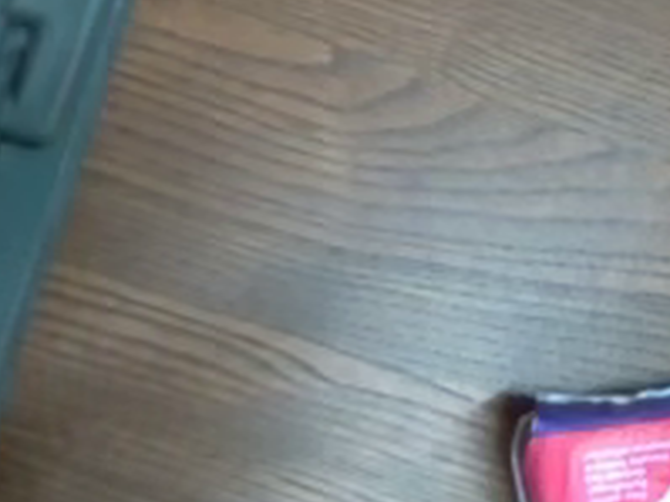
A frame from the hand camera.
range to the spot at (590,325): 47 centimeters
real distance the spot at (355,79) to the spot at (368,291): 9 centimeters
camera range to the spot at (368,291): 47 centimeters
